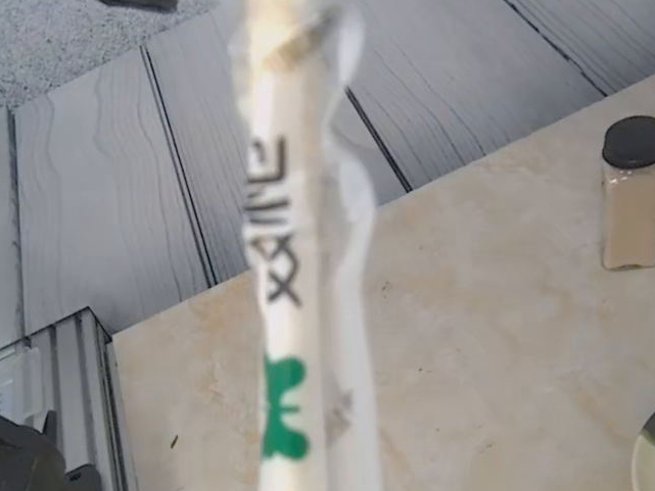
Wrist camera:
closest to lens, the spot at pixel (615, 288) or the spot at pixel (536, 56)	spot at pixel (615, 288)
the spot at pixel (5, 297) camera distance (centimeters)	67.7
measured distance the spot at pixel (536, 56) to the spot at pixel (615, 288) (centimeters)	28.2
